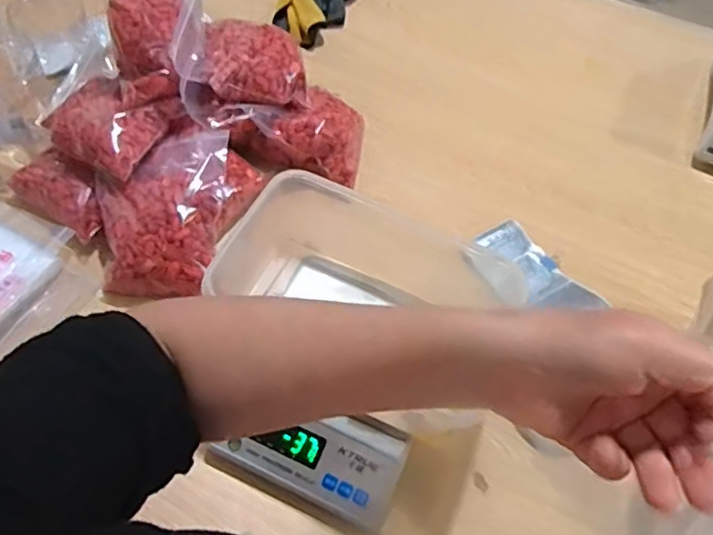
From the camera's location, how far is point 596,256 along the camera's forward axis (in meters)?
0.873

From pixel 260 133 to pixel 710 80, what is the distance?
0.759 meters

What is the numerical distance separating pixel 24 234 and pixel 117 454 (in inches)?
21.61

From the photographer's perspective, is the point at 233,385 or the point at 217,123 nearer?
the point at 233,385

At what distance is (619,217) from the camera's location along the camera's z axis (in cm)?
93.3

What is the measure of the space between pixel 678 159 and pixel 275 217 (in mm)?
616

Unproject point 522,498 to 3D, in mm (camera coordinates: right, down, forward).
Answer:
(164, 235, 663)

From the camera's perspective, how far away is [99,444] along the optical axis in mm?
268

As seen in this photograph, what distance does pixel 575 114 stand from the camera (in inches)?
41.81

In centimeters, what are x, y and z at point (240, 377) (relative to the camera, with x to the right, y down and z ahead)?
(-6.1, 5.7, 31.9)

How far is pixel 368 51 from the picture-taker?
1.061m

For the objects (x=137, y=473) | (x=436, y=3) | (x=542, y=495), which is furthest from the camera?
(x=436, y=3)

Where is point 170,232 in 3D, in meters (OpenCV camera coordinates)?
(-0.215, -0.040, 0.695)

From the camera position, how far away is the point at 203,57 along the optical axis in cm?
79.3

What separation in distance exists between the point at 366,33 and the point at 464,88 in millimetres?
190

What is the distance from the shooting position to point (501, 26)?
1.168 meters

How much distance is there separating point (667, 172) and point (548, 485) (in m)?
0.548

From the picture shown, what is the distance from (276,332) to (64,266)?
0.522 metres

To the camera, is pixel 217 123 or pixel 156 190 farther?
pixel 217 123

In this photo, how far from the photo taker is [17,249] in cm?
69.8

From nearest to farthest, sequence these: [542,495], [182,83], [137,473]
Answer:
[137,473] < [542,495] < [182,83]

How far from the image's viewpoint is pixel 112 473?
0.259 metres

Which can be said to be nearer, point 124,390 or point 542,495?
point 124,390
